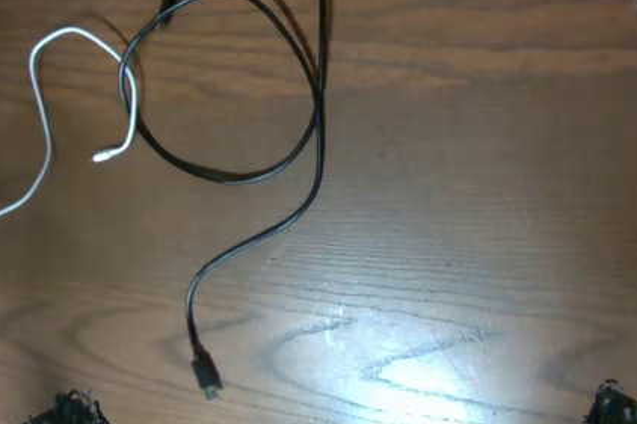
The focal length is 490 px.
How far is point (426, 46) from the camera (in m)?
0.340
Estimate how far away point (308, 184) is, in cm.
38.5
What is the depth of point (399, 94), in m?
0.352
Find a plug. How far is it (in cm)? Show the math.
Location: (204, 368)
Edges: (197, 345), (215, 399)
Size in pixels = sqrt((215 - 197)^2 + (399 - 345)^2) = 57 px
True size ≈ 5.4 cm
Distance = focal length * true size / size in pixels = 490 * 5.4 / 57 = 46.4 cm
